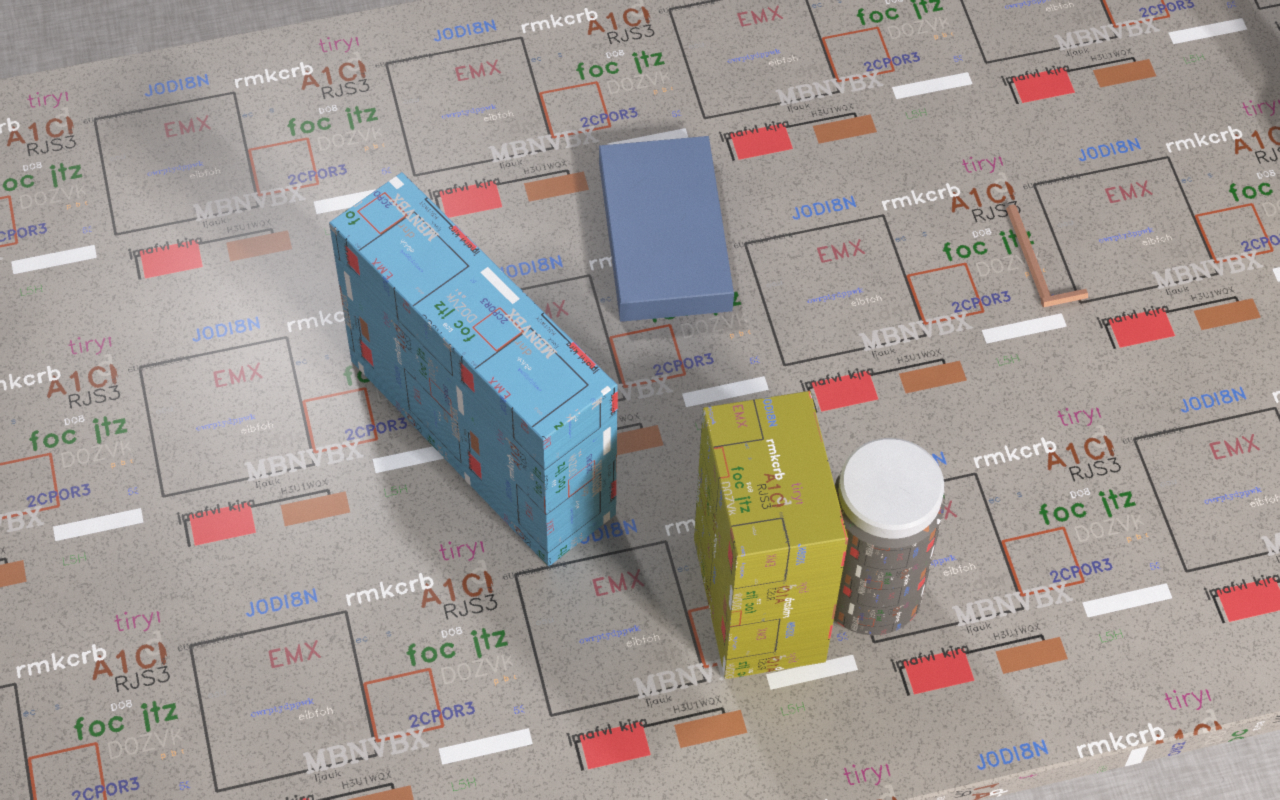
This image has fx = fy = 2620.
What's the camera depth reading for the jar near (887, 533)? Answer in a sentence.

I'd estimate 1.51 meters.

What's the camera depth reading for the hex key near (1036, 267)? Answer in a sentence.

I'd estimate 1.76 meters.

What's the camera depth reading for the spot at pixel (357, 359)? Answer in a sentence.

I'd estimate 1.71 meters.

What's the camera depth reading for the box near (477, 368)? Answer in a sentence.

I'd estimate 1.53 meters.

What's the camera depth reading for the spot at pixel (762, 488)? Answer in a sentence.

I'd estimate 1.49 meters.

